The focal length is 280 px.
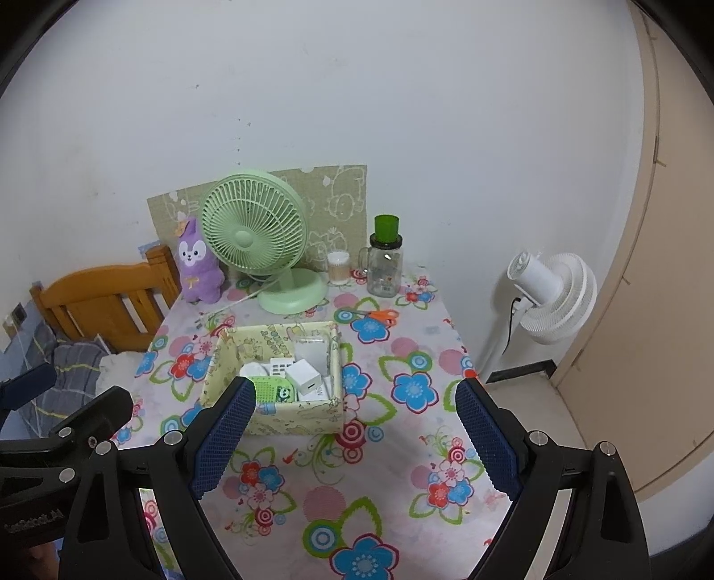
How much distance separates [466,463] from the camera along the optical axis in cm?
33.4

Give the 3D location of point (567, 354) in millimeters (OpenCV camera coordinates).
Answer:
(1078, 251, 1075)

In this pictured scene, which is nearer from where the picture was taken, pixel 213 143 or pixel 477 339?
pixel 213 143

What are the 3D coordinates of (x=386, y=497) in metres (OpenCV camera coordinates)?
(0.043, 0.261, 0.306)

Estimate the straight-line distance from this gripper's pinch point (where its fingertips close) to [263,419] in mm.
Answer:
270

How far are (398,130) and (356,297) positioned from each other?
41.5cm

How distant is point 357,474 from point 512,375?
4.122ft

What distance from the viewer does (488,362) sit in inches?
35.24

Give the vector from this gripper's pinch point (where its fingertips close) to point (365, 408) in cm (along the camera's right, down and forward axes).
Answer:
(1.6, 12.9, 29.4)

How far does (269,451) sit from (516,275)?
709mm

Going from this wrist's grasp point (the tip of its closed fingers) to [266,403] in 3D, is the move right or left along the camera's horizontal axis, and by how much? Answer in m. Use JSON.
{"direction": "left", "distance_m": 0.114}

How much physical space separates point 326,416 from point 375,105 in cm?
62.6

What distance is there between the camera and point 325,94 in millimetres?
473

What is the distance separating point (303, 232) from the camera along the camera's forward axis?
46.8cm

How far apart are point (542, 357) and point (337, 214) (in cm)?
127.7

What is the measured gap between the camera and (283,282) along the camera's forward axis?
63.4 cm

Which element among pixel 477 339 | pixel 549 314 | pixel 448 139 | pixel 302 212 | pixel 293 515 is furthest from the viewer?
pixel 477 339

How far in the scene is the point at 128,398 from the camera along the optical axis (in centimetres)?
9.6

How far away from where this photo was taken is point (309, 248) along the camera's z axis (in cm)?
71.6

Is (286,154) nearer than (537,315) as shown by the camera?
Yes

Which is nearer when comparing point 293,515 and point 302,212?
point 293,515

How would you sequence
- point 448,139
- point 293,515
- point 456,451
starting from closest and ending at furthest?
point 293,515 < point 456,451 < point 448,139

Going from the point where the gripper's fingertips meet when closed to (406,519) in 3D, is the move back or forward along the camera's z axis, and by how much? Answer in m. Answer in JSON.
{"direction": "forward", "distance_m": 0.148}

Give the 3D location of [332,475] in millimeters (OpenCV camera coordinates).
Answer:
(-32, 240, 334)

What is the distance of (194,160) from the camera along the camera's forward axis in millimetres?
521

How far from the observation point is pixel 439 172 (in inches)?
24.07

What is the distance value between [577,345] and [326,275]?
122.3cm
